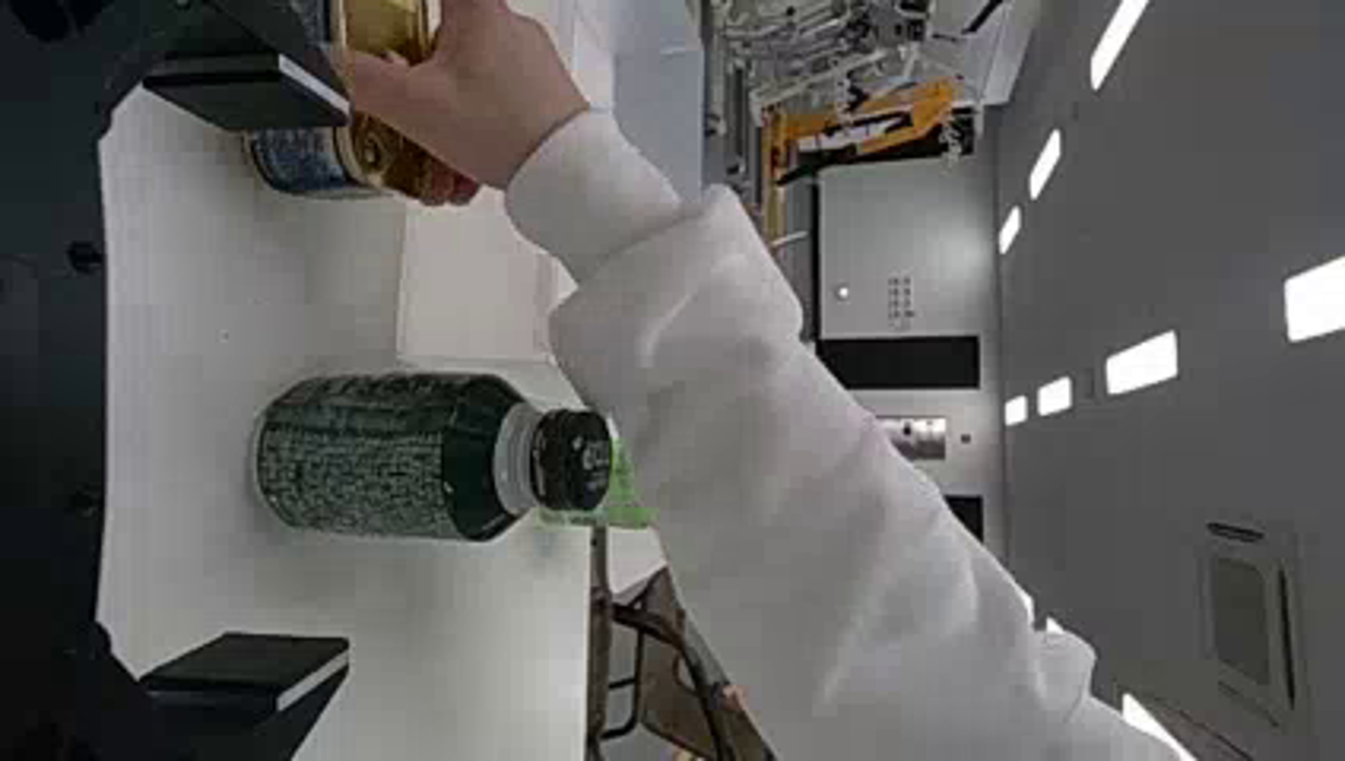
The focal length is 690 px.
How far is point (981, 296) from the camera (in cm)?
692.2
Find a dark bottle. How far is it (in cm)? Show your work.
Position in the image: (394, 455)
Edge pixels: (433, 375), (433, 537)
Span in pixels = 537 - 375 = 162 px
Actual span: about 5.9 cm
Distance = focal length * actual span / span in pixels = 690 * 5.9 / 162 = 25.1 cm
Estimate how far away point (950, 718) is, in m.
0.230
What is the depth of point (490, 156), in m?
0.248
